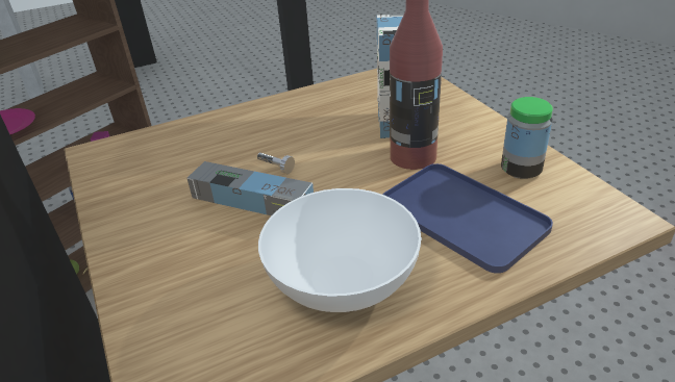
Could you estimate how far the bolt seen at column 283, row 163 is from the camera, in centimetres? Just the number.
87.4
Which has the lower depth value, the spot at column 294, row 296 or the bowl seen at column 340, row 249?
spot at column 294, row 296
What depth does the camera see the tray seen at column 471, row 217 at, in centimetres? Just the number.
77.5
